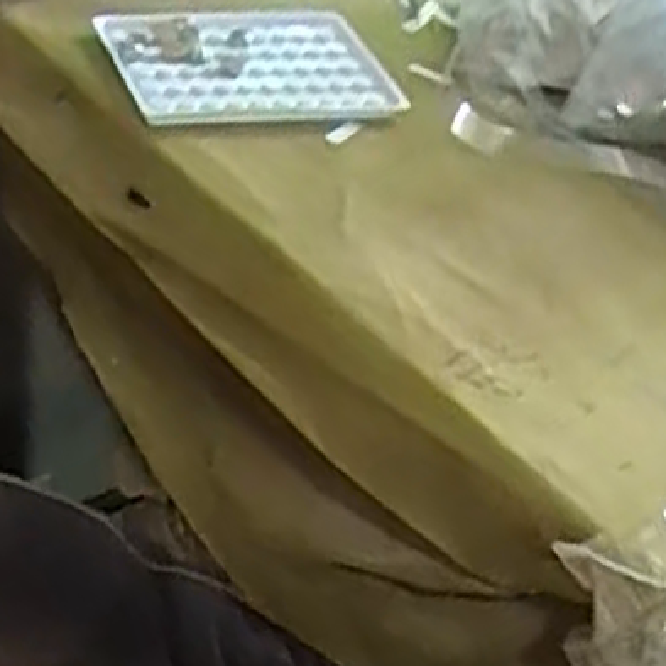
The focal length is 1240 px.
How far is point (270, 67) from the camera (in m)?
0.586
